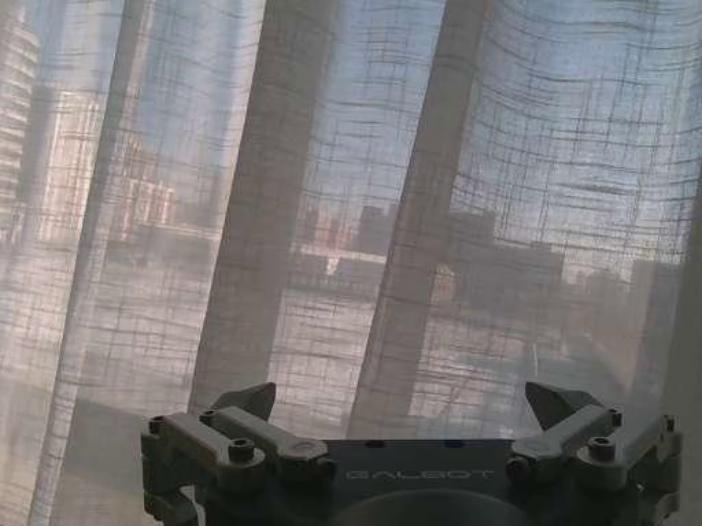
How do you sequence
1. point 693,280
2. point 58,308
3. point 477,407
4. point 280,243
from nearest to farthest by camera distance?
point 693,280 < point 477,407 < point 280,243 < point 58,308

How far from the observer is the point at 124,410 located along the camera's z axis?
0.488 metres

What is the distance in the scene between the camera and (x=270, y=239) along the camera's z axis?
1.415 feet

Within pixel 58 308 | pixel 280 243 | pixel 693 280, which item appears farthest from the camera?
pixel 58 308

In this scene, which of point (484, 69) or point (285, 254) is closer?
point (484, 69)

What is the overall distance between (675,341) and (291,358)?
0.280 m

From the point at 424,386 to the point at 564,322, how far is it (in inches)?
4.29

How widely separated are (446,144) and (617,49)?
148 mm

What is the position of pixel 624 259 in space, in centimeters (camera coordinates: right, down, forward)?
(19.0, -0.2, 36.6)

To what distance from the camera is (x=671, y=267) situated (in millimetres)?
346

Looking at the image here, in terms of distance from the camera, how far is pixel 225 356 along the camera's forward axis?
41.7 centimetres

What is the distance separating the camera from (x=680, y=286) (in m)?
0.336

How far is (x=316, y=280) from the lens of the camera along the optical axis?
0.448 m

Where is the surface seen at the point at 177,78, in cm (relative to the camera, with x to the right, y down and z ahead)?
(-15.8, -16.8, 50.1)

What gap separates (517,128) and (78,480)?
1.583 feet

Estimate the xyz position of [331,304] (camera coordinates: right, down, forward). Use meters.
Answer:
(-0.016, 0.034, 0.444)

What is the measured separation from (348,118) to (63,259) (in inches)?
12.72

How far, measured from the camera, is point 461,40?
1.175ft

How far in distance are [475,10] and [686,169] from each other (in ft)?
0.574

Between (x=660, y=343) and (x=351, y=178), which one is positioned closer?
(x=660, y=343)

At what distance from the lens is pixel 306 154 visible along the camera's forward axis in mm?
444

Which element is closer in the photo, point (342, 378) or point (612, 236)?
point (612, 236)

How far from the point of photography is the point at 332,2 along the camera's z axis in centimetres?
44.2
